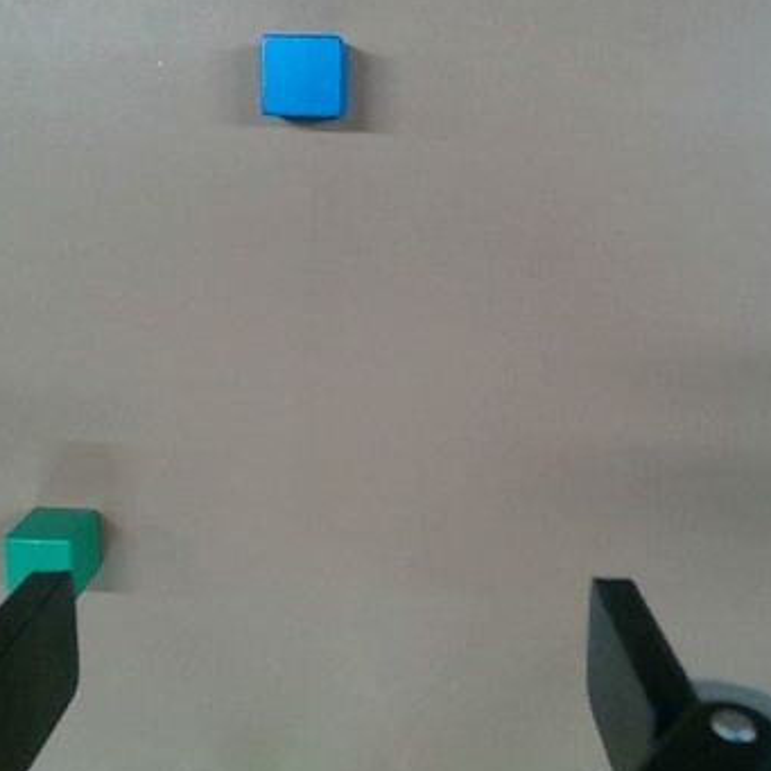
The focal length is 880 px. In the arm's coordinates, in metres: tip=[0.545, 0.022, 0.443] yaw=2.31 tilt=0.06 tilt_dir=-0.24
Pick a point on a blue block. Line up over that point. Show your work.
Blue block: pixel (306, 64)
Spot straight below the gripper: (411, 269)
Offset right in the picture ≈ -0.061 m
Offset up in the picture ≈ 0.135 m
Picture right, in the arm's axes = (cos(yaw), sin(yaw)) = (cos(2.31), sin(2.31)) = (-0.674, 0.739)
Picture up, in the arm's axes = (-sin(yaw), cos(yaw)) = (-0.739, -0.674)
Move = offset right · picture right + offset up · picture up = -0.061 · (-0.674, 0.739) + 0.135 · (-0.739, -0.674) = (-0.059, -0.136) m
Goal = tip + move = (0.545, 0.022) + (-0.059, -0.136) = (0.486, -0.114) m
Distance to move = √((-0.059)² + (-0.136)²) = 0.148 m
Lined up before moving (within 0.02 m)? 0.148 ≥ 0.02, so no
